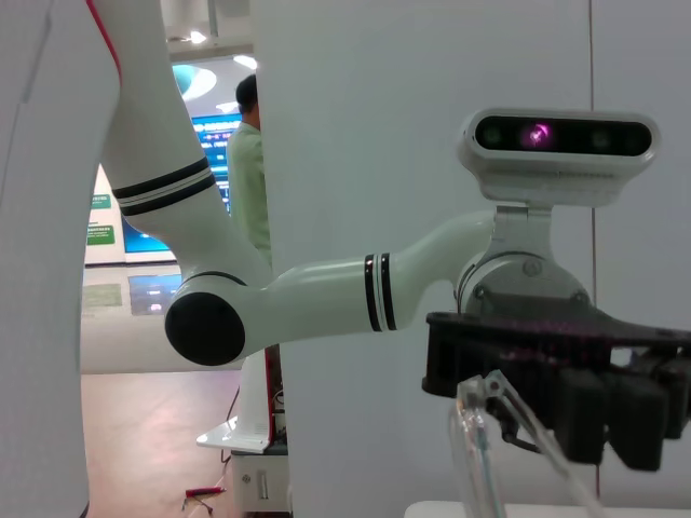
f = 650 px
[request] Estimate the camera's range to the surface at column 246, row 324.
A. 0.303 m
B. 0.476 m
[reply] B
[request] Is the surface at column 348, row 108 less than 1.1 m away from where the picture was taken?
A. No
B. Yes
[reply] B
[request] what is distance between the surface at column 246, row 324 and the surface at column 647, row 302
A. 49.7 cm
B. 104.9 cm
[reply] A
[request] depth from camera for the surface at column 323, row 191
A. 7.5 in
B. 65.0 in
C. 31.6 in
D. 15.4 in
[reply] C
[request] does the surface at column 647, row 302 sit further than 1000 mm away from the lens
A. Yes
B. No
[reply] B
